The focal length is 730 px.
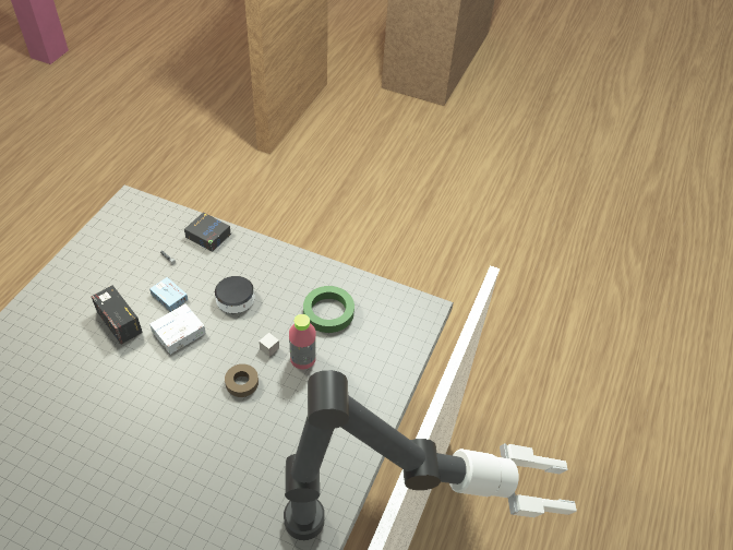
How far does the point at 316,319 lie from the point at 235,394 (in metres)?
0.238

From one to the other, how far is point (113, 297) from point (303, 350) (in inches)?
16.84

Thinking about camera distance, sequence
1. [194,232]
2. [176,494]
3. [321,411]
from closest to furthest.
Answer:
[321,411], [176,494], [194,232]

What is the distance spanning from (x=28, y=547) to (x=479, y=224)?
6.115 feet

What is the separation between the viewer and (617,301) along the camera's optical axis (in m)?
2.458

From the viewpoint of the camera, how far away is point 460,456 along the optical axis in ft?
3.738

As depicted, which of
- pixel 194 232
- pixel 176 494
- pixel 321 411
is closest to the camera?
pixel 321 411

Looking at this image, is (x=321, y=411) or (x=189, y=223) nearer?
(x=321, y=411)

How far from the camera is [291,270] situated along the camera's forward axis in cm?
166.3

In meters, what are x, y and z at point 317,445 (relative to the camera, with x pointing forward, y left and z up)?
(1.027, 0.069, -0.242)

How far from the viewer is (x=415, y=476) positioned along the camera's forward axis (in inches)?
42.10

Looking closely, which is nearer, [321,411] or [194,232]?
[321,411]

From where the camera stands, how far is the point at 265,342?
149.4cm

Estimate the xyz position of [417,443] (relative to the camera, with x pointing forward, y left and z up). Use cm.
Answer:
(110.0, -7.7, -25.5)

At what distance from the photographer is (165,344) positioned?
1.484 m

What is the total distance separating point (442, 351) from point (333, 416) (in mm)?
1371

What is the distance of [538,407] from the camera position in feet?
7.137

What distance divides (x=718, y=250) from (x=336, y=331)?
1.727 meters

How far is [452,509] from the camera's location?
1.957m

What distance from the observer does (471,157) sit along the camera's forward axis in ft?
9.544

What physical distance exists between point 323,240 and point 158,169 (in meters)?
0.735

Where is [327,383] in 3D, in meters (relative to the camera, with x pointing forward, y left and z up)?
(0.958, 0.051, -0.144)
